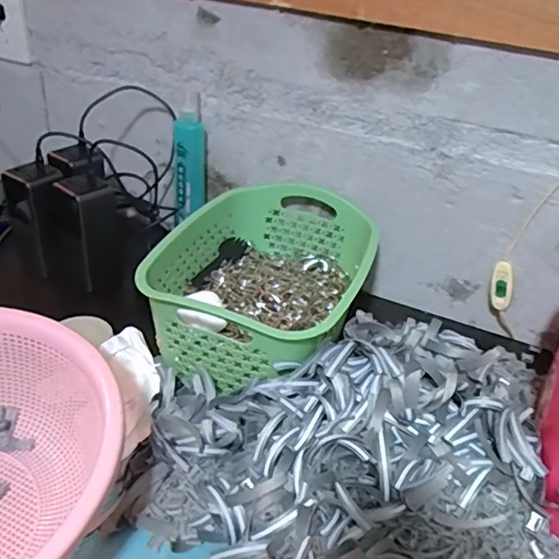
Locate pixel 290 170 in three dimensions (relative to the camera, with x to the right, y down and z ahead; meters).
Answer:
(0.014, -0.135, 0.671)

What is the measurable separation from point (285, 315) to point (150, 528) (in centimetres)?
23.6

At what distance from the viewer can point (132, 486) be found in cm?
43.0

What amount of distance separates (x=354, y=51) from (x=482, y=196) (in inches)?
8.12

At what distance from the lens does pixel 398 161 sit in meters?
0.608

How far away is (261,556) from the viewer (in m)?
0.394

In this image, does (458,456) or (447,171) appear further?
(447,171)

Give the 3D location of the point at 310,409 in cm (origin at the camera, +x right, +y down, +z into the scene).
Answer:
(2.6, 11.0, 45.7)

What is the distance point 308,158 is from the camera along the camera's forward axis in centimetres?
64.3

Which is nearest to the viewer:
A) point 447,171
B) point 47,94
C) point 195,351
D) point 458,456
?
point 458,456

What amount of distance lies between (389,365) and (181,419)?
0.186 metres

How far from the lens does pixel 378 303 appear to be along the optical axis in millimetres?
706

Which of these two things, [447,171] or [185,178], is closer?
[447,171]

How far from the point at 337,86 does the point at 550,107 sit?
213mm

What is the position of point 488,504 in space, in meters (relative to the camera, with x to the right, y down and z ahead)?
(0.161, 0.174, 0.418)

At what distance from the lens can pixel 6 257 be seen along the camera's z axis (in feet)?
2.190

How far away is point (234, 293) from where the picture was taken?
591 millimetres

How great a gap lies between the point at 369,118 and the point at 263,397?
1.060 ft

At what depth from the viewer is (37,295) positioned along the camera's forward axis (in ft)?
2.262

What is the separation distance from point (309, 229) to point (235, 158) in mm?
133

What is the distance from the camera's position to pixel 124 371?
0.516 m

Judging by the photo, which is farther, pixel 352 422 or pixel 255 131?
pixel 255 131

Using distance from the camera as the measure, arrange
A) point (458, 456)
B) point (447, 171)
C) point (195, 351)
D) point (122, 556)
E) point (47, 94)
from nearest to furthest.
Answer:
point (122, 556) → point (458, 456) → point (195, 351) → point (447, 171) → point (47, 94)
